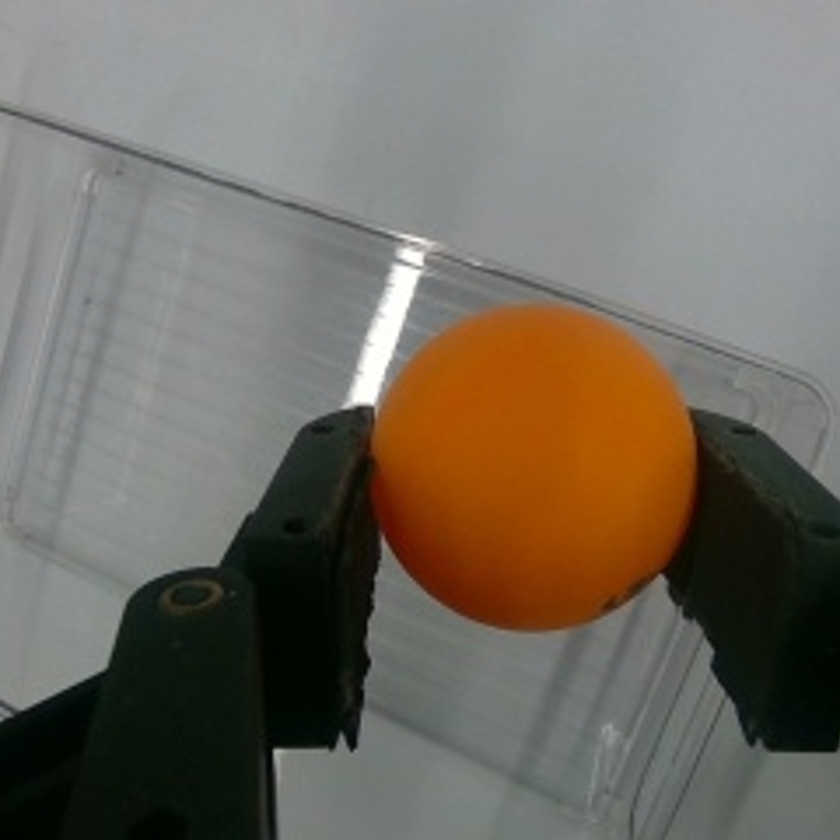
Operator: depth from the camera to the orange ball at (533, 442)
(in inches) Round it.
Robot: About 3 inches.
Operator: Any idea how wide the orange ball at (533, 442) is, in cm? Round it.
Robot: About 3 centimeters.
